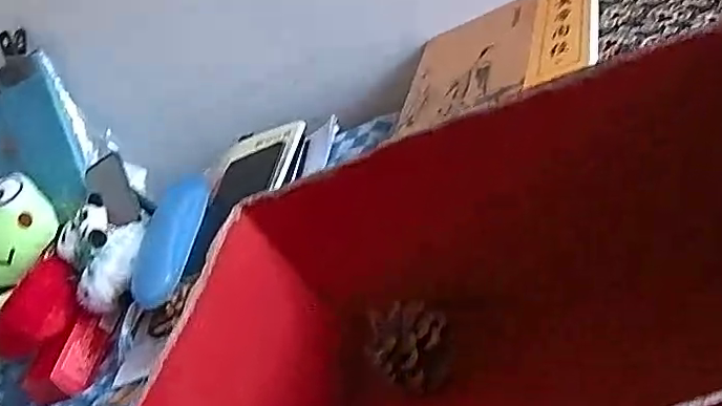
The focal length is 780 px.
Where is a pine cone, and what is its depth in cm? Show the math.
Location: (405, 339)
Endpoints: (407, 301), (407, 391)
Apparent span = 391 - 301 = 90 px
True span ≈ 4.8 cm
Depth = focal length · true span / apparent span = 780 · 4.8 / 90 = 41.6 cm
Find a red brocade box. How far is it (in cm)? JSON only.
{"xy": [644, 254], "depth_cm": 38.5}
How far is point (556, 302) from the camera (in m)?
0.413
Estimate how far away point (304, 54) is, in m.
0.775
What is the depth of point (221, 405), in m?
0.354
